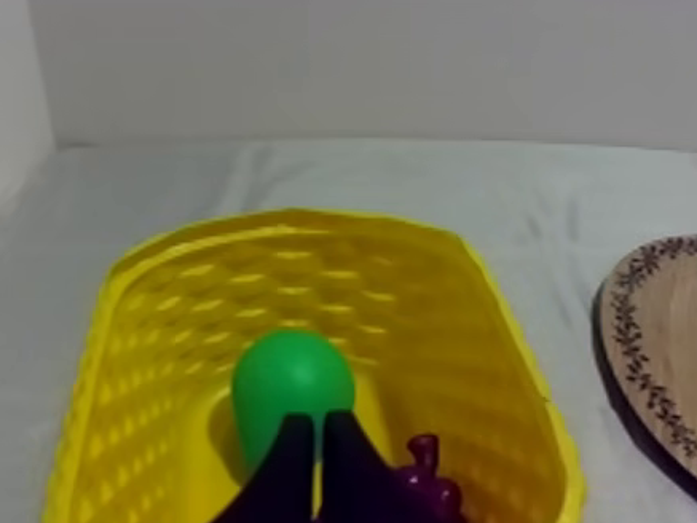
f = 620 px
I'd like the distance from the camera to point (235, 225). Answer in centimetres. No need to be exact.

32

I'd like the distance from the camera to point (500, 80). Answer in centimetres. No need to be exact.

65

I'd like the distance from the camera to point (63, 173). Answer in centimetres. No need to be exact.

64

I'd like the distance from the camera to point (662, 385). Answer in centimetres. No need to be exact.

35

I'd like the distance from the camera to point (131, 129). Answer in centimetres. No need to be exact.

70

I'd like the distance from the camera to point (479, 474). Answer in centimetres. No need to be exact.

27

